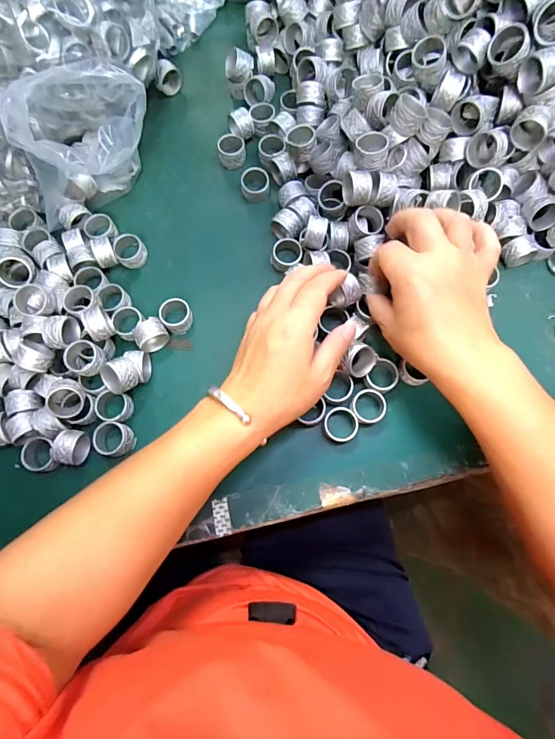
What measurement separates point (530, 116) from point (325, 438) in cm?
30.6

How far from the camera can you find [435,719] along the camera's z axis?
0.673ft

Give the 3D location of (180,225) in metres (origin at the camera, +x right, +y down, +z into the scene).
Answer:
(-0.095, -0.142, 0.390)

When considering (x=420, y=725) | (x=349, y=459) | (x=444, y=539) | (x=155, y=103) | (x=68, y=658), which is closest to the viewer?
(x=420, y=725)

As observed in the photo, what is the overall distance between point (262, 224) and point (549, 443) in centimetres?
29.9

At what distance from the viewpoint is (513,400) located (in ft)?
0.83

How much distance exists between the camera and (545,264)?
0.37m

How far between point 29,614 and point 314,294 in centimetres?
25.0

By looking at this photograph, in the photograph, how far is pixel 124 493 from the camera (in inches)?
9.63

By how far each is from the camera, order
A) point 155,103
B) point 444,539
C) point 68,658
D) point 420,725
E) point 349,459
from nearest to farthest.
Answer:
point 420,725 < point 68,658 < point 349,459 < point 155,103 < point 444,539

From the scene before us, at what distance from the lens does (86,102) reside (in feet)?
1.17

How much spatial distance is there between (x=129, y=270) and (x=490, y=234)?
1.014 feet

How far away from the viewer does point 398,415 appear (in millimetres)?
336

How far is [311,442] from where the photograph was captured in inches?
12.98

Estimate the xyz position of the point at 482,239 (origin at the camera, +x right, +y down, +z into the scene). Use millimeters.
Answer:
(148, -94, 286)

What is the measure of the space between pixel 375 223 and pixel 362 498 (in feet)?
0.78

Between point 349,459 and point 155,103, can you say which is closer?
point 349,459

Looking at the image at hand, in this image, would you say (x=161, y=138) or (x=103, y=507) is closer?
(x=103, y=507)

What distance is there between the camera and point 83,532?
230 mm

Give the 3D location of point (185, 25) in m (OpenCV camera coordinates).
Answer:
(-0.103, -0.384, 0.442)

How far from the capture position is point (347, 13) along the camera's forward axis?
371 millimetres

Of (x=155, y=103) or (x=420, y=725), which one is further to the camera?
(x=155, y=103)

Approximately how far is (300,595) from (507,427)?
23.1cm
